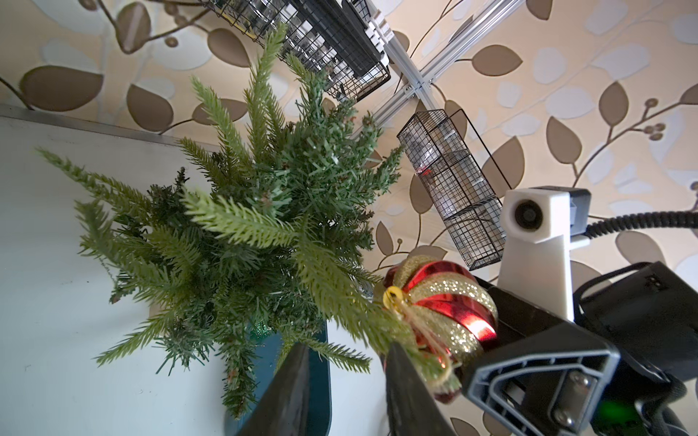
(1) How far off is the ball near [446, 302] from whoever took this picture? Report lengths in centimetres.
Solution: 13.6
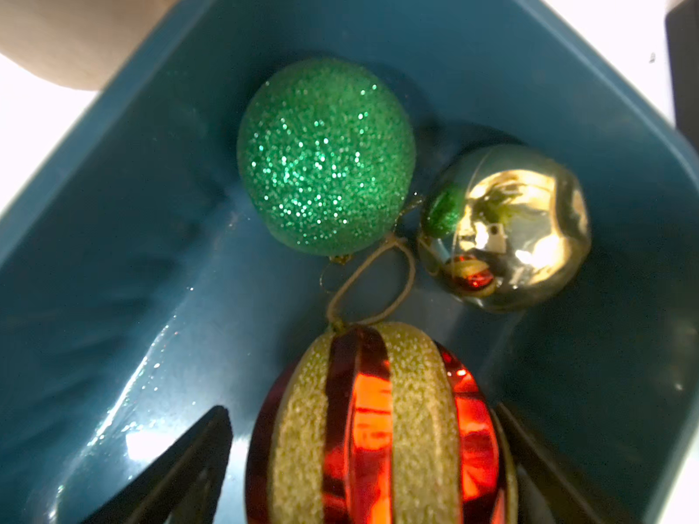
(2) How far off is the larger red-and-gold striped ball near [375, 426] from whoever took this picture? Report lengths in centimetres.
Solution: 7.1
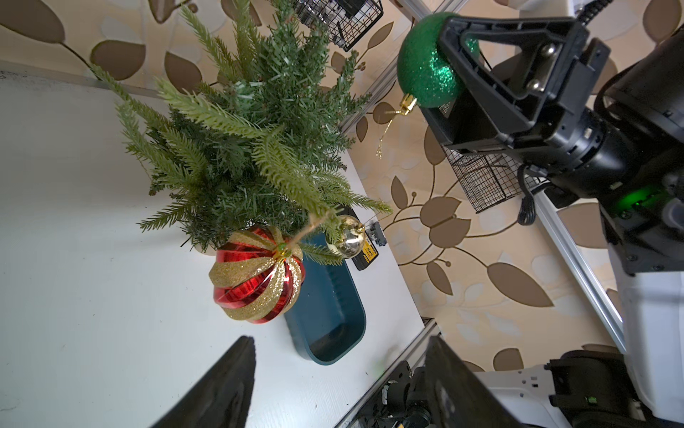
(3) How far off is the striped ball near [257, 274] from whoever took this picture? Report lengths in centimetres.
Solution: 17.2
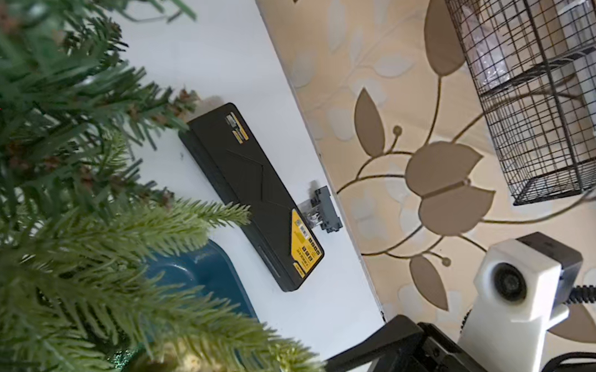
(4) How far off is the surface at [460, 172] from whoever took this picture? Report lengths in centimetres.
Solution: 57.2
